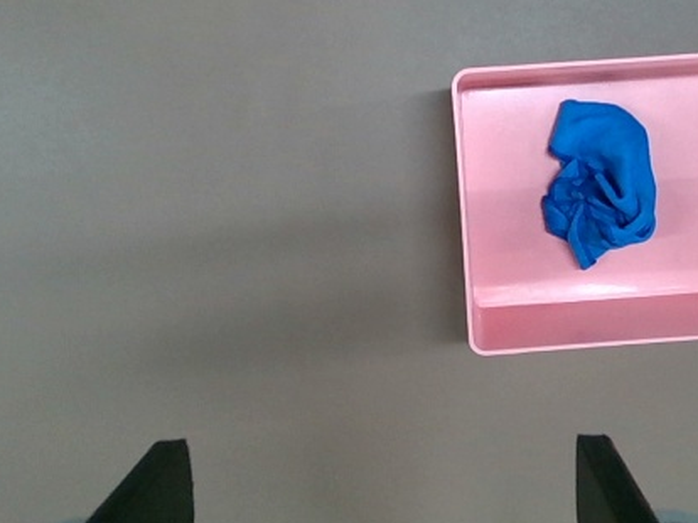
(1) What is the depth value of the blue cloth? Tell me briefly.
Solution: I'd say 56.8 centimeters.
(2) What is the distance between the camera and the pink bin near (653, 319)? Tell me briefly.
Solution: Close to 56.9 centimeters.
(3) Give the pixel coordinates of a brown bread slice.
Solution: I'd need a view that shows the brown bread slice, and this one doesn't.
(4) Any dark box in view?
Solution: no
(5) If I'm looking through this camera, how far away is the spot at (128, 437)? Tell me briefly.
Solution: 72.8 centimeters, roughly.
